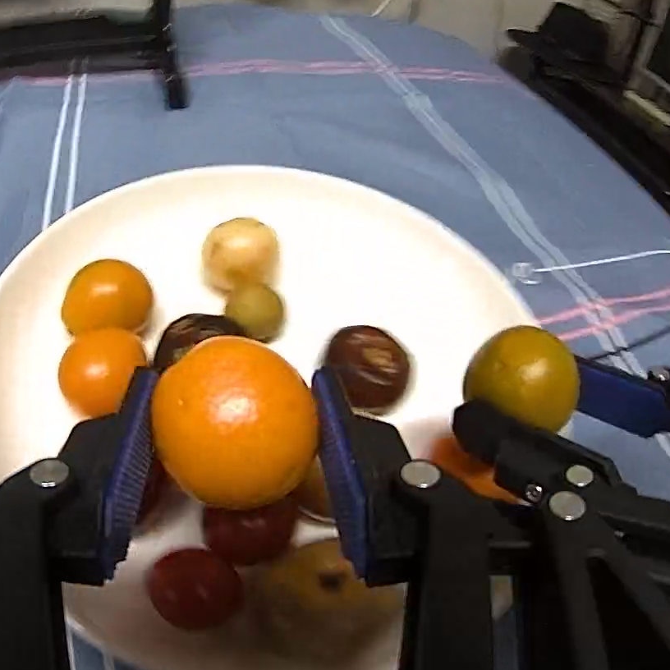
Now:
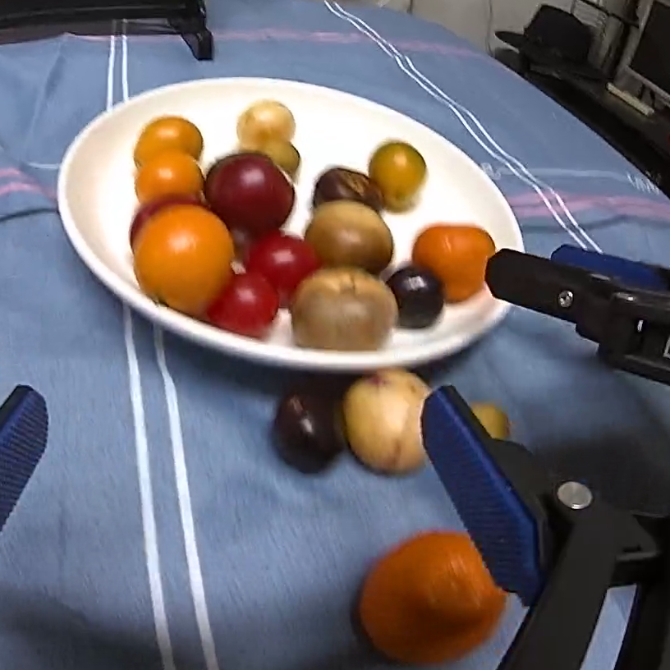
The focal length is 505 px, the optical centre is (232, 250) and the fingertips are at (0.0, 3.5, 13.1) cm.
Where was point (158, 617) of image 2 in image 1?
out of view
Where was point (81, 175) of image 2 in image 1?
out of view
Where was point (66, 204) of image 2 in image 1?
out of view
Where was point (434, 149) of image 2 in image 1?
[456, 258]
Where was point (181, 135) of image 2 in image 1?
[121, 292]
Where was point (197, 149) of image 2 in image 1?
[142, 313]
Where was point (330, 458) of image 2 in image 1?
out of view
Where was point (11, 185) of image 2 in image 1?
out of view
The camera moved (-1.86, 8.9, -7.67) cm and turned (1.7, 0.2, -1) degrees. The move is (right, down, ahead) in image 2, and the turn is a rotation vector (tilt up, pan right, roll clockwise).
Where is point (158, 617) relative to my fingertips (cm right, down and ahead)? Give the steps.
Same point in image 1: out of view, so can't triangulate
Depth ~ 12.6 cm
Right of the camera ~ -2.3 cm
Down from the camera ~ 11.5 cm
Offset = (right, down, depth) - fingertips = (-2.3, 11.5, 12.6) - (0.0, 3.5, 13.1) = (-2.3, 8.0, -0.5) cm
Between the fingers? no
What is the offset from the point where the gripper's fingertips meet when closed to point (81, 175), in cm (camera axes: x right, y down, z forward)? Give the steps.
Same point in image 1: out of view, so can't triangulate
Depth ~ 26.1 cm
Right of the camera ~ -8.1 cm
Down from the camera ~ -4.0 cm
Offset = (right, down, depth) - fingertips = (-8.1, -4.0, 26.1) - (0.0, 3.5, 13.1) = (-8.1, -7.5, 13.0) cm
Between the fingers? no
